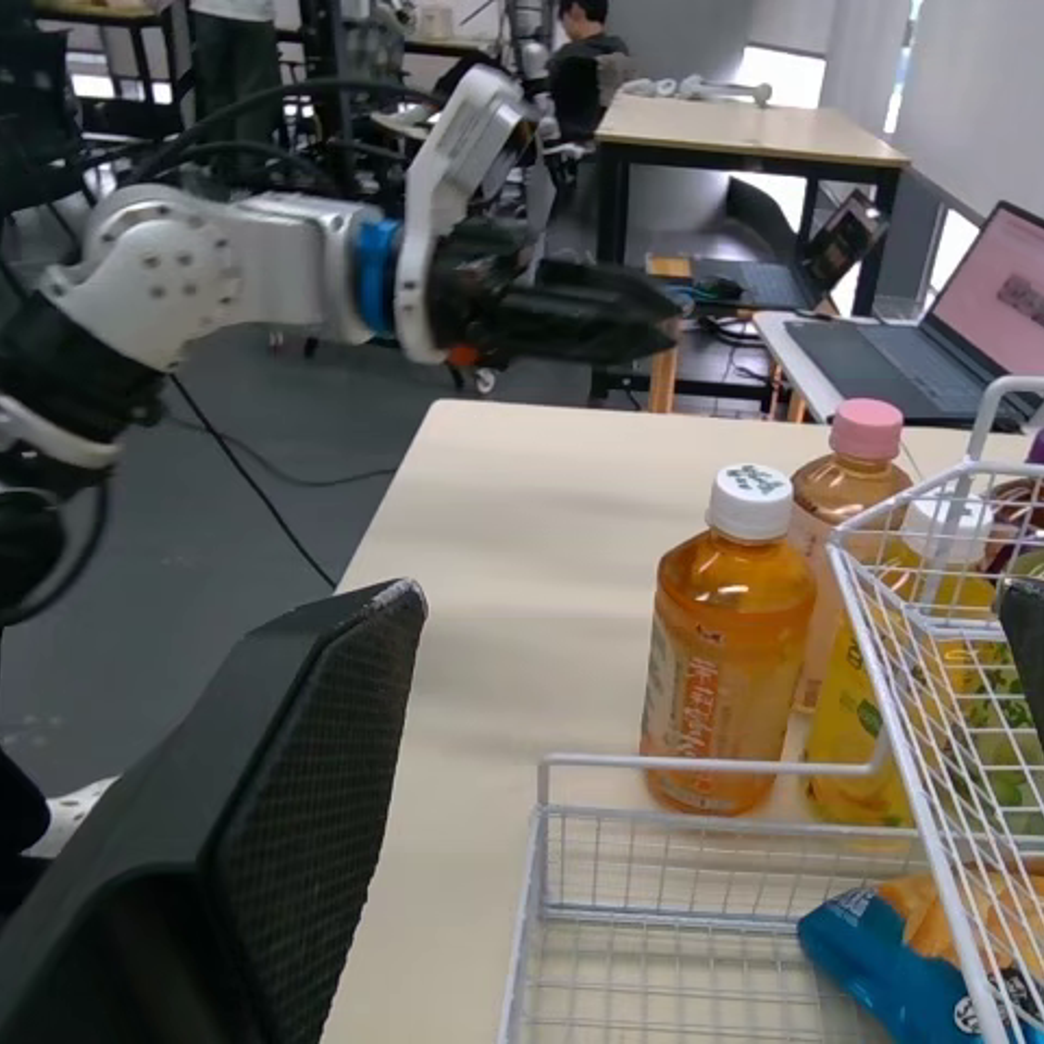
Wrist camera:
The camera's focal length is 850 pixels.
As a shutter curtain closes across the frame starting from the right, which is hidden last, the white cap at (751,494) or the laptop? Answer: the white cap
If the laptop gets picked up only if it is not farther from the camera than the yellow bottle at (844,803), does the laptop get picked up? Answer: no
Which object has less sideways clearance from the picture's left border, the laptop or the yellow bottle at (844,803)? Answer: the yellow bottle
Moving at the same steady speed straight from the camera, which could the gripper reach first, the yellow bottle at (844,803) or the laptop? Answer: the yellow bottle
